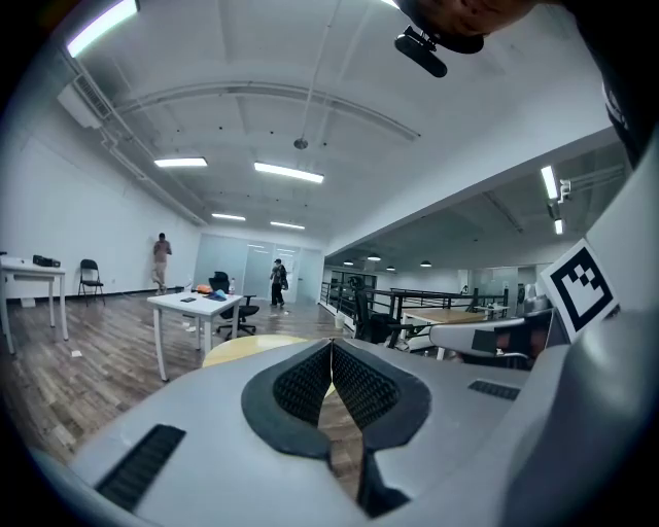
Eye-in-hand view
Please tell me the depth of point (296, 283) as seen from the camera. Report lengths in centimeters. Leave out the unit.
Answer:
599.9
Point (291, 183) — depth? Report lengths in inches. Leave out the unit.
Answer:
161.6
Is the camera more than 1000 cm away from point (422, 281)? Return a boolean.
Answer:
false
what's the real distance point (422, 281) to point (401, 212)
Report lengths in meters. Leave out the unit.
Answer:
5.458
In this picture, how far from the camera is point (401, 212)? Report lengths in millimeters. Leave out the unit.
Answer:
2311
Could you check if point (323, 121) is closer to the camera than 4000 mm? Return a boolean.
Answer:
true
